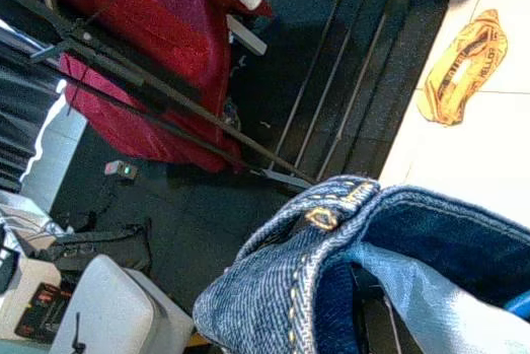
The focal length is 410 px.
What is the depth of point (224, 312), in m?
0.079
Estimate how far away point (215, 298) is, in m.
0.086
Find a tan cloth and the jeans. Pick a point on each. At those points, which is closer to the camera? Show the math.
Tan cloth: pixel (478, 49), depth ≈ 113.6 cm
Jeans: pixel (278, 311), depth ≈ 6.6 cm
Comparison: 6.6 < 113.6
Closer: jeans
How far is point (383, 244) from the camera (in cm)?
10.7
